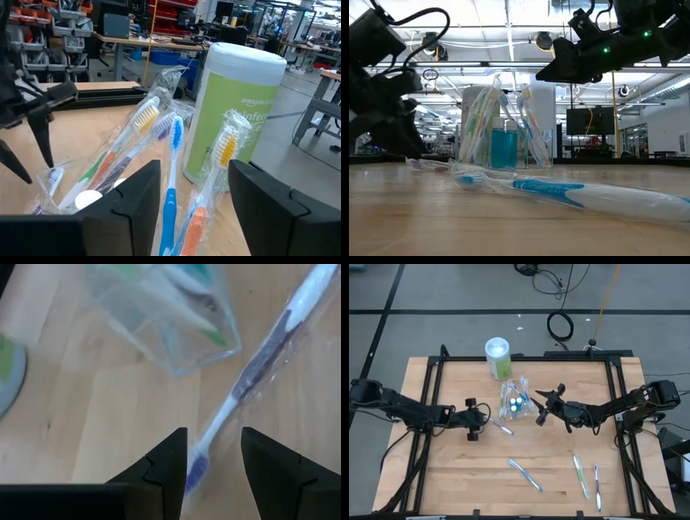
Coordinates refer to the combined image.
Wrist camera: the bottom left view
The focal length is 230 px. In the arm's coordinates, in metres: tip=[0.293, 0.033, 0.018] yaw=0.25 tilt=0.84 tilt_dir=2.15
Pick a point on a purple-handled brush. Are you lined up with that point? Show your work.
Purple-handled brush: at (261, 356)
Going straight down, the gripper lands at: (225, 446)
Error right in the image ≈ 0.027 m
Error up in the image ≈ 0.053 m
Image right, in the arm's axes = (cos(yaw), sin(yaw)) = (cos(0.25), sin(0.25)) = (0.969, 0.247)
Image up, in the arm's axes = (-sin(yaw), cos(yaw)) = (-0.247, 0.969)
Move = error right × image right + error up × image up = 0.027 × (0.969, 0.247) + 0.053 × (-0.247, 0.969) = (0.013, 0.058) m
New position = tip + move = (0.293, 0.033) + (0.013, 0.058) = (0.306, 0.091) m
Length of the move = √(0.013² + 0.058²) = 0.059 m
Lined up (within 0.02 m)? 0.059 ≥ 0.02, so no
